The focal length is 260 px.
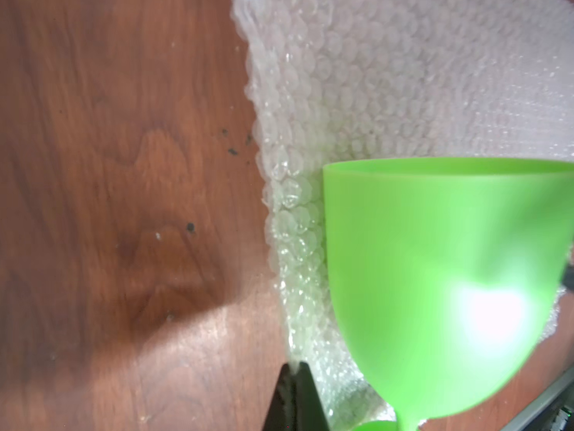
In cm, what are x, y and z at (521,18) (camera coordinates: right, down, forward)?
(14.0, -11.0, 15.0)

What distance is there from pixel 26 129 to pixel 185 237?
0.177 feet

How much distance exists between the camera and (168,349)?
0.349 feet

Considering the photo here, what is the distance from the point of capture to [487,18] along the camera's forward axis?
13.5 centimetres

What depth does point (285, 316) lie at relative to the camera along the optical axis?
125 millimetres

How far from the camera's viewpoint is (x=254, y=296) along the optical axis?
0.119 metres

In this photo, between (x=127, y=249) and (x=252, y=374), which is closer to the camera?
(x=127, y=249)

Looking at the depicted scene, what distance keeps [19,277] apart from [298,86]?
0.112 meters

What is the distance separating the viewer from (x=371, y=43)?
0.350 ft

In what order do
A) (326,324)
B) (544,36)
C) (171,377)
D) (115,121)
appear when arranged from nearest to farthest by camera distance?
(115,121)
(171,377)
(326,324)
(544,36)

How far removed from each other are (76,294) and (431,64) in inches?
6.73

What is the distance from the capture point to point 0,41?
0.075m

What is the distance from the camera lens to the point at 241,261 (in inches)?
4.48

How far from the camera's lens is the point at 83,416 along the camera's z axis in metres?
0.098

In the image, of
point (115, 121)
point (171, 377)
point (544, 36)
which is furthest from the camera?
point (544, 36)

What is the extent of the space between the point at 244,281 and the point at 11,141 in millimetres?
86

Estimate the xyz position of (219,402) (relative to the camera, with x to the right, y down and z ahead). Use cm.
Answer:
(-3.1, 8.2, 12.0)

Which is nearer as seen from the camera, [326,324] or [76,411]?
[76,411]

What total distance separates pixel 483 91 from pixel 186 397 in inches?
8.31

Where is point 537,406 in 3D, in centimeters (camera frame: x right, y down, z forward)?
(33.1, 23.6, 32.0)

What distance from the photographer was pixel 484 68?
0.140 metres

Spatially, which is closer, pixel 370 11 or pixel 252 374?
pixel 370 11

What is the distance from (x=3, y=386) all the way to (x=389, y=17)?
188 millimetres
